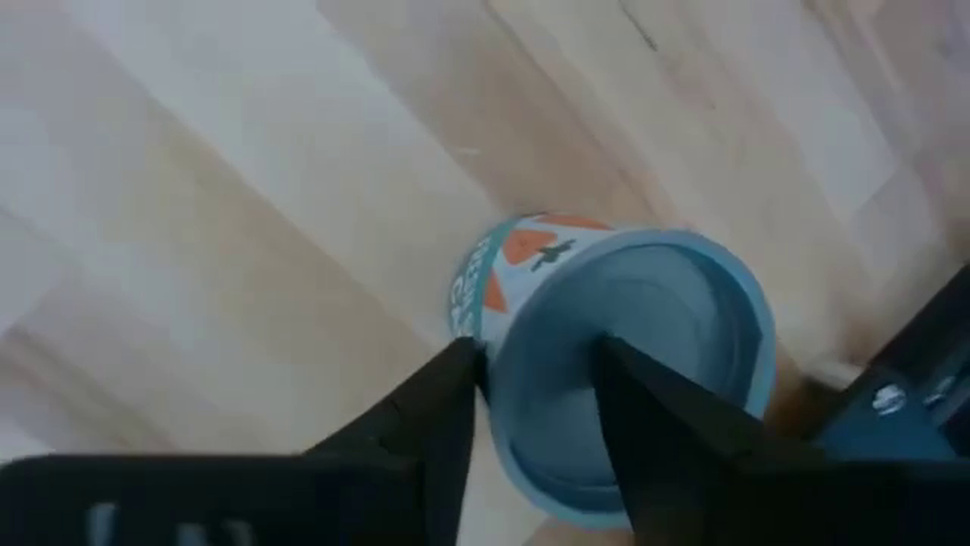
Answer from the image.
**Question:** Give the straight-line distance between the carrot-label can at (655,311) and the tool tip.
(A) 27mm
(B) 53mm
(C) 7mm
(D) 14mm
**Answer:** (A) 27mm

